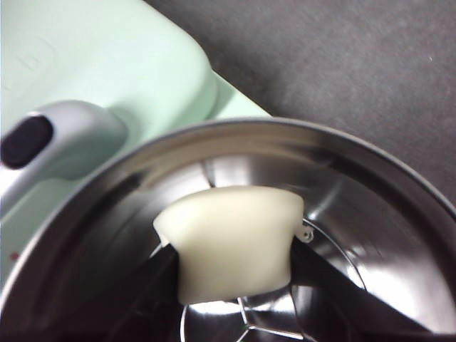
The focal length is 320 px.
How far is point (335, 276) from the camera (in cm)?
8.8
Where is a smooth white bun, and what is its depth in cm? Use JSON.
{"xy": [231, 243], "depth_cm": 9.8}
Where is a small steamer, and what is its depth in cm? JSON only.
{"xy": [370, 213], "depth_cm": 10.8}
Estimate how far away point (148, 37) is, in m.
0.166
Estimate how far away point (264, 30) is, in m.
0.266
